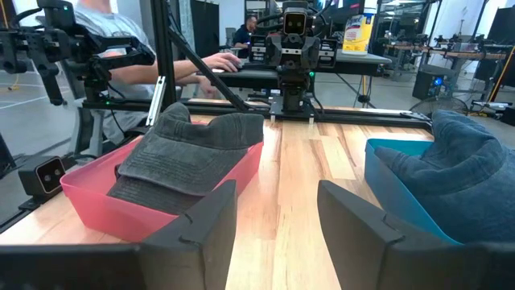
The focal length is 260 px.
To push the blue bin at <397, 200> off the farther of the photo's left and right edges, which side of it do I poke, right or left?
right

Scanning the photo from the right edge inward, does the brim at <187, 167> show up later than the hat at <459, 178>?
yes

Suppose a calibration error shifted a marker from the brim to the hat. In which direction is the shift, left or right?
right

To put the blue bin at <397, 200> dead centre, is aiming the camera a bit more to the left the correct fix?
no

